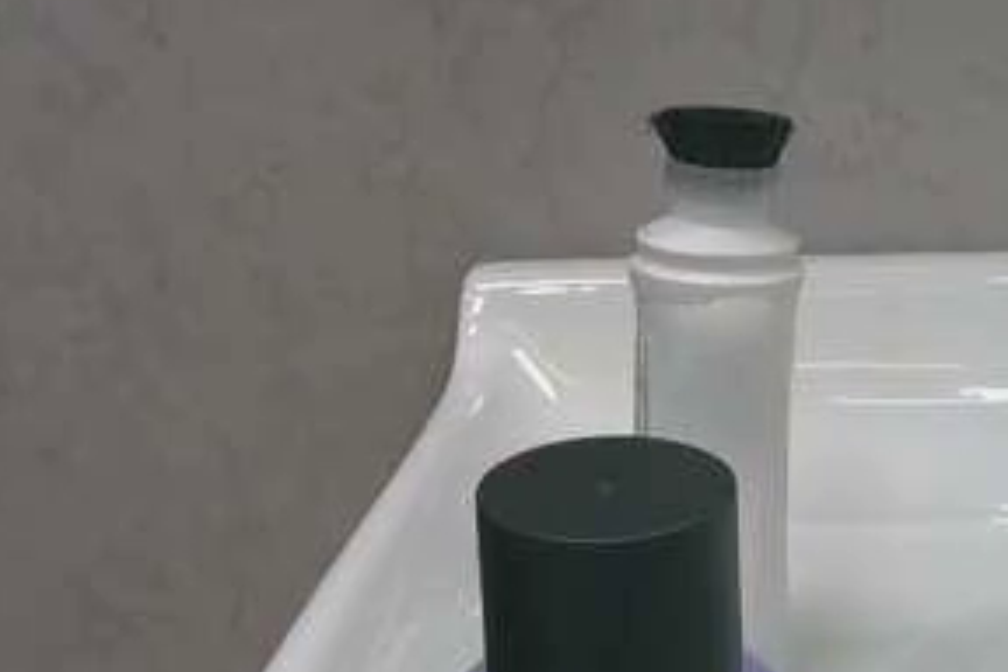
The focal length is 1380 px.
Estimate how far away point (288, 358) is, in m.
0.520
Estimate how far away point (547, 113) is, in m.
0.480
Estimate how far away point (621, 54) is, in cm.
47.2
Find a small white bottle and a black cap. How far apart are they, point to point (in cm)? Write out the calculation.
Small white bottle: at (715, 271), depth ~ 29.8 cm
Black cap: at (607, 533), depth ~ 16.5 cm
Gap across the image ~ 4.8 cm
Depth gap = 29.8 - 16.5 = 13.3 cm
Total distance = sqrt(gap across the image**2 + depth gap**2) = sqrt(4.8**2 + 13.3**2) = 14.1 cm
